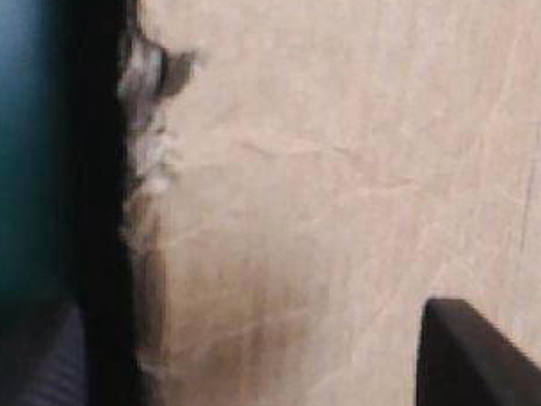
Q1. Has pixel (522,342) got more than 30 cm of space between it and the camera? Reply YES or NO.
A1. NO

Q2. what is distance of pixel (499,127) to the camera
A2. 17 cm

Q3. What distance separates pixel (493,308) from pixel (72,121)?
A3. 10 cm

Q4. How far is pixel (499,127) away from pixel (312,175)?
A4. 4 cm

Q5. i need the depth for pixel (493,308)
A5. 18 cm

